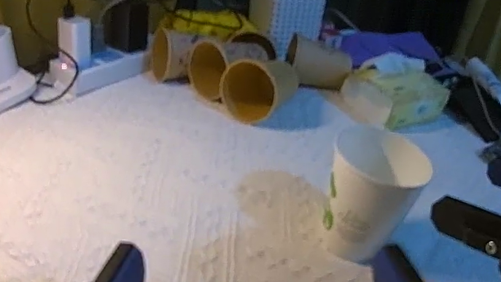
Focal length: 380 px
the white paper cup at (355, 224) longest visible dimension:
97 mm.
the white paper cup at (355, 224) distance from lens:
243 mm.
